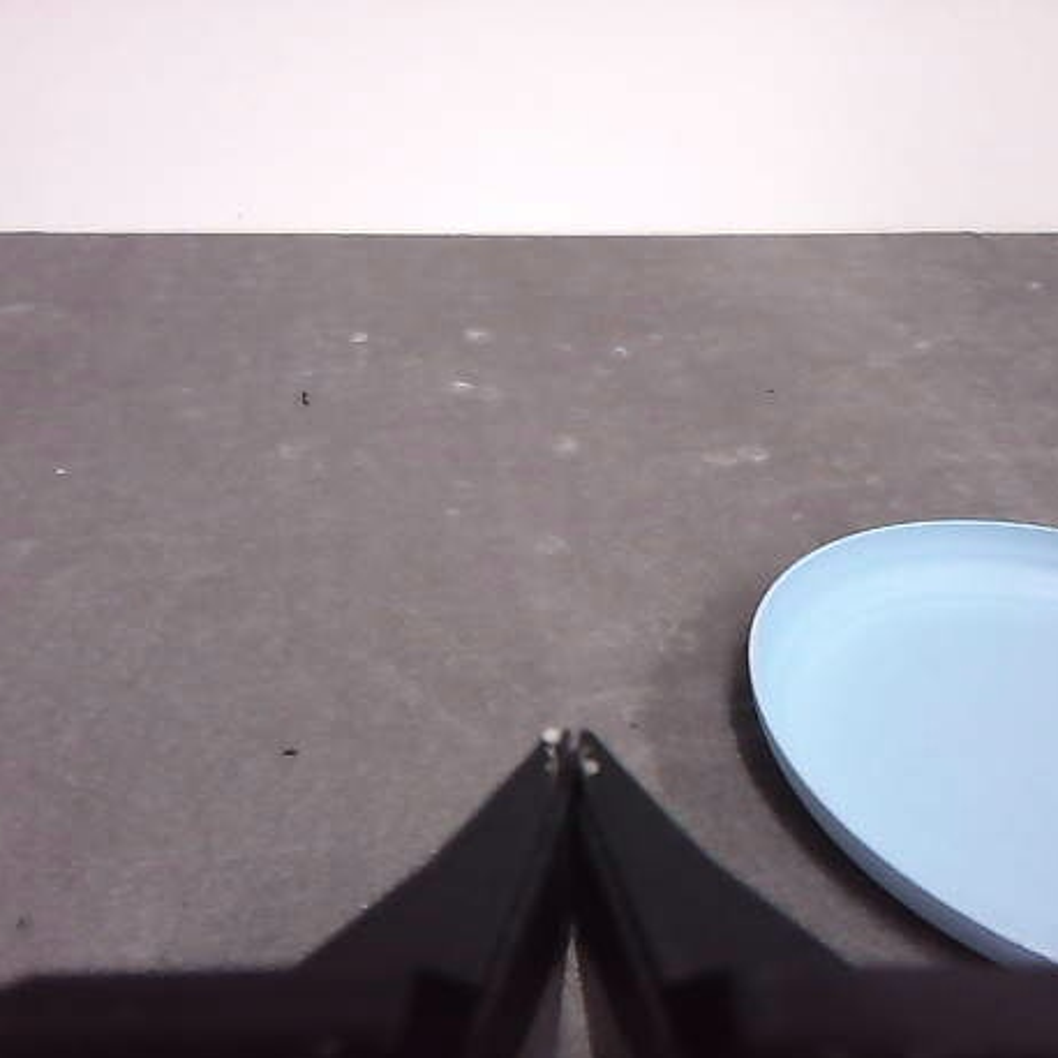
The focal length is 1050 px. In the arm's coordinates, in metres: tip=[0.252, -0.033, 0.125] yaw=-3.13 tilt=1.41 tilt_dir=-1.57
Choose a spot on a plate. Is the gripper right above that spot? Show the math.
Plate: pixel (1049, 751)
Going straight down, the gripper lands: below the image
Gap right in the image: about 0.150 m
Gap up in the image: about 0.142 m
Image right, in the arm's axes = (cos(yaw), sin(yaw)) = (cos(-3.13), sin(-3.13)) = (-1.000, -0.012)
Image up, in the arm's axes = (-sin(yaw), cos(yaw)) = (0.012, -1.000)
Move = gap right * image right + gap up * image up = 0.150 * (-1.000, -0.012) + 0.142 * (0.012, -1.000) = (-0.148, -0.144) m
New position = tip + move = (0.252, -0.033) + (-0.148, -0.144) = (0.104, -0.177) m
Distance to move = sqrt((-0.148)^2 + (-0.144)^2) = 0.206 m
Lined up (within 0.02 m)? 0.206 >= 0.02, so no
